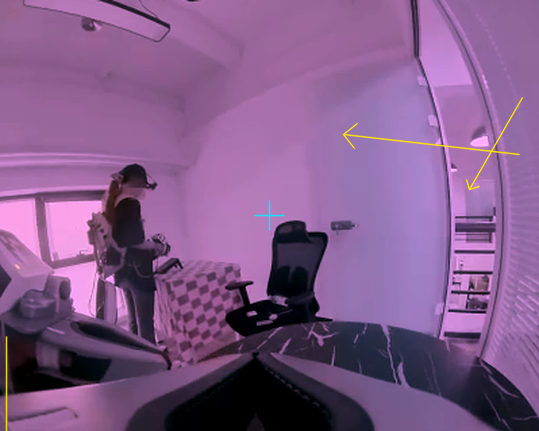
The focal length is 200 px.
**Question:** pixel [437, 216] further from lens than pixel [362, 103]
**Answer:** No.

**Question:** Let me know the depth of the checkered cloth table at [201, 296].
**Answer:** 4.5 ft.

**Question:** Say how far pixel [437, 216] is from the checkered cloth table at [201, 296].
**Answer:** 6.1 ft.

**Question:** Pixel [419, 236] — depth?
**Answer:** 4.4 ft.

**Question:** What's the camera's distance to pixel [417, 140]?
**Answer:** 4.5 ft.

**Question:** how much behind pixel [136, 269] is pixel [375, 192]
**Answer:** 0.7 ft.

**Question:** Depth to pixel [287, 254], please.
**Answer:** 5.3 ft.

